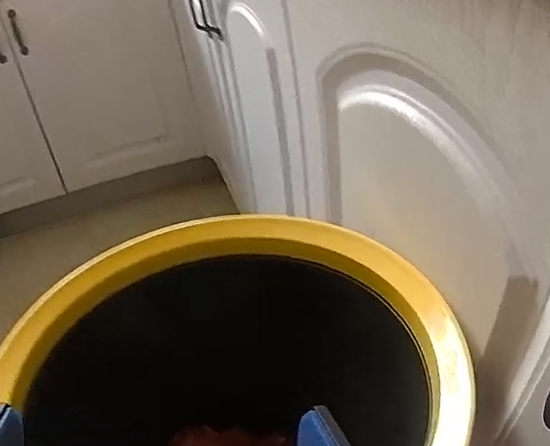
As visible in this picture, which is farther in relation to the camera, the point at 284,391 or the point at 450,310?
the point at 284,391

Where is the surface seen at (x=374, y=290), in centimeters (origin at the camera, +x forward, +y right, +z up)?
(30.1, 6.3, -4.1)

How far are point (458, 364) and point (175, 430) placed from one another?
0.26 meters

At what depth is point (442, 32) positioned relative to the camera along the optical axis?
8.30 inches

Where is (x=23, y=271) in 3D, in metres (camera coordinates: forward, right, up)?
(1.187, -0.678, -0.121)

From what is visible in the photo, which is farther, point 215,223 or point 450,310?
point 215,223

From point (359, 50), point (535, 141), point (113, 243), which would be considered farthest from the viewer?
point (113, 243)

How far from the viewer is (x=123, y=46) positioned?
1135mm

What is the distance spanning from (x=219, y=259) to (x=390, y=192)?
130 millimetres

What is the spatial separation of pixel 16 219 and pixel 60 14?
627 mm

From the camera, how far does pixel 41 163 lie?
4.029 ft

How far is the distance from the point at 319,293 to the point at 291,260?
30 millimetres

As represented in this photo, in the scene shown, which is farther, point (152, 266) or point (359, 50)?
point (152, 266)

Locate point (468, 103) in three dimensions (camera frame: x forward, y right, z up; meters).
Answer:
(0.212, 0.093, 0.057)

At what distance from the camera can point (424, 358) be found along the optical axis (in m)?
0.25

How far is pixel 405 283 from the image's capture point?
0.919ft

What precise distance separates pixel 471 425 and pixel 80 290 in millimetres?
255

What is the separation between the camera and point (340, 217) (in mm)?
439

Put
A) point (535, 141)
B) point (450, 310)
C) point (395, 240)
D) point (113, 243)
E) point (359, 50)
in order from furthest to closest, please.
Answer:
point (113, 243)
point (395, 240)
point (359, 50)
point (450, 310)
point (535, 141)

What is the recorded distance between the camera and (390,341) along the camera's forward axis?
29.0cm

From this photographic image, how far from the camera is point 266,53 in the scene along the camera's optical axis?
1.711ft

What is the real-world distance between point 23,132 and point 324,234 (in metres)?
1.11

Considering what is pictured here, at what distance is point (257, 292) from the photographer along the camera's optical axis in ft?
1.16
